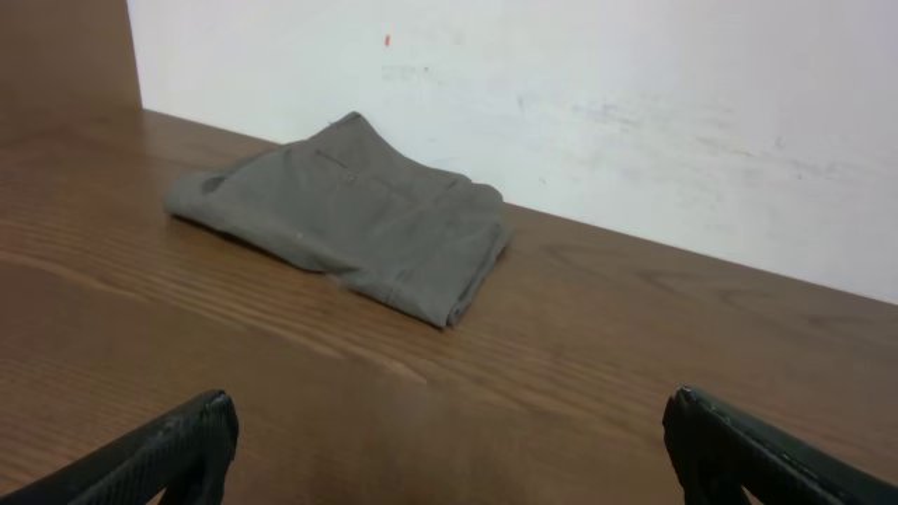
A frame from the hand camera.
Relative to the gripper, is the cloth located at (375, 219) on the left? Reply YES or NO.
YES
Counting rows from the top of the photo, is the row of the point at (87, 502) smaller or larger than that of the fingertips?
larger
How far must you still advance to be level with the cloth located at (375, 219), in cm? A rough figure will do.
about 34 centimeters
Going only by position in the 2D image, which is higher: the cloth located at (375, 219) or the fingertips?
the cloth located at (375, 219)
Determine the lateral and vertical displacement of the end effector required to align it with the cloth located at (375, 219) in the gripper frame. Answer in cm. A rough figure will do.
7 centimeters left, 9 centimeters down
